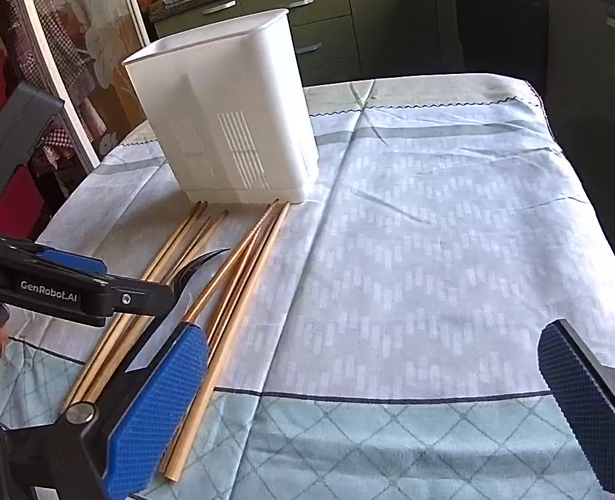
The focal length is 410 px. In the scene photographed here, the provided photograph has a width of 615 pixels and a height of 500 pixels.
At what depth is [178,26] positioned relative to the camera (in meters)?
1.527

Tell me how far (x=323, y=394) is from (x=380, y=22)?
178.7 cm

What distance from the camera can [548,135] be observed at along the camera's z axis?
1.117 ft

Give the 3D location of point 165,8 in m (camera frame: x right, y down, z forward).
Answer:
(-0.682, -1.052, 1.515)

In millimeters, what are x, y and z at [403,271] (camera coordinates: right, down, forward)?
(65, 15, 271)

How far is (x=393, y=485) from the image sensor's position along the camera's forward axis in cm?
17.5

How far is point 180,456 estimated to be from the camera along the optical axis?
0.682ft

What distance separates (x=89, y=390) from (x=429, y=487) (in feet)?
0.774

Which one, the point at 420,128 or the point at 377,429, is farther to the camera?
the point at 420,128

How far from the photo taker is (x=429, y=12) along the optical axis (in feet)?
5.127

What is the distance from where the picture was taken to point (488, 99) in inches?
16.17

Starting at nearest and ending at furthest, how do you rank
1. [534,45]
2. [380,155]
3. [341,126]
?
[380,155] < [341,126] < [534,45]

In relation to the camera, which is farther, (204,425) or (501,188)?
(501,188)

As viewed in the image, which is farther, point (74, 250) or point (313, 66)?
point (313, 66)

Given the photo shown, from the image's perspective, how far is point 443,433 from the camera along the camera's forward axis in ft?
0.613

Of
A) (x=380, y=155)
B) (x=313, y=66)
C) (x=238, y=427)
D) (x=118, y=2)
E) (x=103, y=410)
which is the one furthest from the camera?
(x=313, y=66)

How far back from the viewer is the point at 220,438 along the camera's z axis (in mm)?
217

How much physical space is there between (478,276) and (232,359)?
0.557 feet

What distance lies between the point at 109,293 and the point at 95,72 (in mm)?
1184

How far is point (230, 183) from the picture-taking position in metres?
0.357

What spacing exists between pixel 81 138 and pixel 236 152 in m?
0.831

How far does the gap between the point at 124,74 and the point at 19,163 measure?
1370mm

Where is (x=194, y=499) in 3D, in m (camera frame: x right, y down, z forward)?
(-0.068, 0.139, 0.191)
